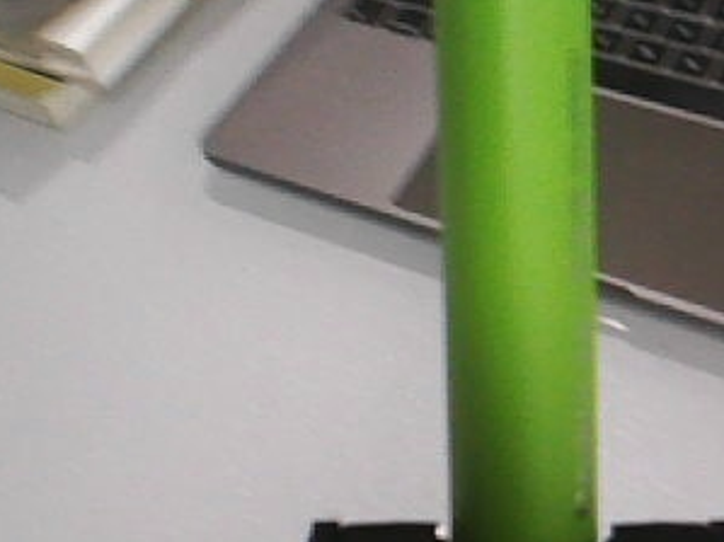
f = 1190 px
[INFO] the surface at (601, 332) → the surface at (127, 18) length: 23.1 cm
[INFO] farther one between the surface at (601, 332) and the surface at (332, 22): The surface at (332, 22)
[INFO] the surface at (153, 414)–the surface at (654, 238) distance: 18.1 cm
